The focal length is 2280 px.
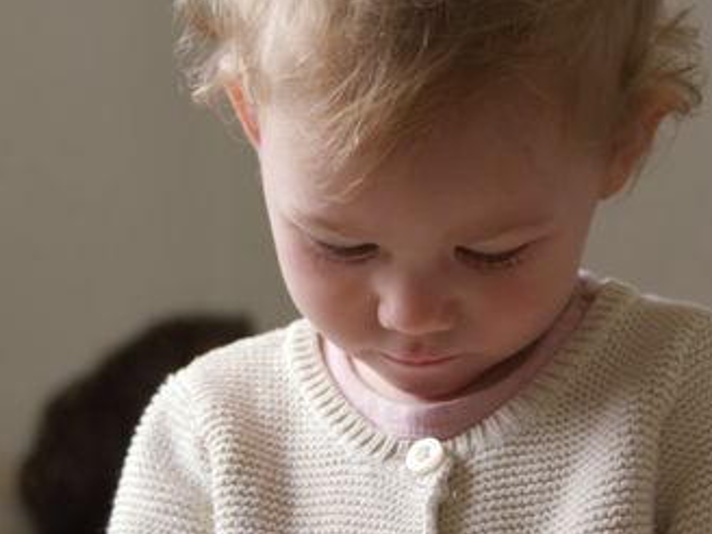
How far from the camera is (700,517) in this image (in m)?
0.93

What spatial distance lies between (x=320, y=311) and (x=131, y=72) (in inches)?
70.2

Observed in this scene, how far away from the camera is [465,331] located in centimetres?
89

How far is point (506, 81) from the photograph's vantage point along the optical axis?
84 cm

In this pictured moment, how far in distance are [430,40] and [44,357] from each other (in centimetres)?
178

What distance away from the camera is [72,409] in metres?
2.02

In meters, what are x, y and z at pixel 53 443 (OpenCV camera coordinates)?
(-0.27, 0.16, 2.02)

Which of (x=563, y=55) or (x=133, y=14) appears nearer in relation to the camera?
(x=563, y=55)

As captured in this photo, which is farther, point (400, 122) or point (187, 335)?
point (187, 335)

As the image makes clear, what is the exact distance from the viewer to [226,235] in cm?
278

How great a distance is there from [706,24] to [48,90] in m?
0.73

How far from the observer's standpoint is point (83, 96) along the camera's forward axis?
102 inches

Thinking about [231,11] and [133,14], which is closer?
[231,11]

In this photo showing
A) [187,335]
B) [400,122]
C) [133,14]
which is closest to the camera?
[400,122]

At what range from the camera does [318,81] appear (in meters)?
0.85

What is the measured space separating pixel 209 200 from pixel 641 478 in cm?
188

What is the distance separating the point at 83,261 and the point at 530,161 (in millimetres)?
1793

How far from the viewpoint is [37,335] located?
2.55 m

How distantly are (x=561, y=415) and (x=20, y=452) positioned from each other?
5.36ft

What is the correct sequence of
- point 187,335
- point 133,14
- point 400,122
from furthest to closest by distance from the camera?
point 133,14 > point 187,335 > point 400,122

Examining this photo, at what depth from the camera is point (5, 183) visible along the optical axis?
2.50 meters

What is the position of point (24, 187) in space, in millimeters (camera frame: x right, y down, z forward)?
(-365, -87, 2521)

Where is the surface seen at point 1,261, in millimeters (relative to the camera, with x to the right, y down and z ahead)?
(-388, -6, 2498)
